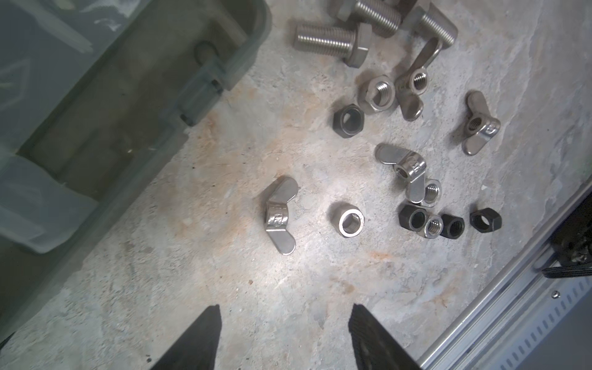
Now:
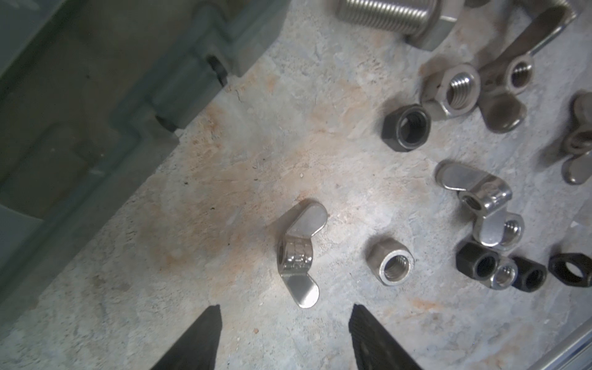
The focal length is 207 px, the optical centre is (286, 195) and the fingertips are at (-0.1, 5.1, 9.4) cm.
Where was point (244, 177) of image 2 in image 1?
[236, 161]
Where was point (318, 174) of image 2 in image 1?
[289, 157]
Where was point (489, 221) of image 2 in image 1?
[414, 185]
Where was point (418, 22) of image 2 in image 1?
[347, 50]
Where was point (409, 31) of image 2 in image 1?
[343, 55]
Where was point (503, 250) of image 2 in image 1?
[429, 206]
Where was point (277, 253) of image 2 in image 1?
[263, 217]
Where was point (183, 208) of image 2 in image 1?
[192, 187]
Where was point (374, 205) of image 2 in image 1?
[332, 178]
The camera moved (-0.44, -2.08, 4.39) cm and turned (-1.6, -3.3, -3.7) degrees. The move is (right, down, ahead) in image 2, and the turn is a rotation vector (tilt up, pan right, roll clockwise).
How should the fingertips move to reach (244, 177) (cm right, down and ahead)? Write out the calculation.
In image 1: (236, 161)
Lens distortion: small, but non-square pixels can throw off triangulation
Estimated depth ≈ 11.2 cm
Right of the camera = (x - centre x) · depth / focal length = (244 - 286) · 11.2 / 207 = -2.3 cm
Down from the camera = (y - centre y) · depth / focal length = (177 - 195) · 11.2 / 207 = -1.0 cm
From the fingertips = (right, down, depth) - fingertips = (-2.3, -1.0, 11.2) - (-0.1, 5.1, 9.4) = (-2.2, -6.1, 1.8) cm
Between the fingers? no
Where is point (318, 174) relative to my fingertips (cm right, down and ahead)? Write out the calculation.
In image 1: (289, 157)
Lens distortion: small
Without the rotation = (289, 157) rotated by (1.6, 3.3, 3.7) degrees = (304, 152)
Shift in y = 152 - 174 = -22 px
Pixels from centre = 152 - 195 = -43 px
Depth = (focal length · move down - pixels from centre · move ahead) / shift = (207 · (-2.08) - (-43) · 4.39) / (-22) = (-430.56 - (-188.77)) / (-22) = -241.79 / (-22) = 11.0 cm
Right of the camera = (x - centre x) · depth / focal length = (318 - 286) · 11.0 / 207 = 1.7 cm
Down from the camera = (y - centre y) · depth / focal length = (174 - 195) · 11.0 / 207 = -1.1 cm
From the fingertips = (right, down, depth) - fingertips = (1.7, -1.1, 11.0) - (-0.1, 5.1, 9.4) = (1.8, -6.2, 1.6) cm
Between the fingers? no
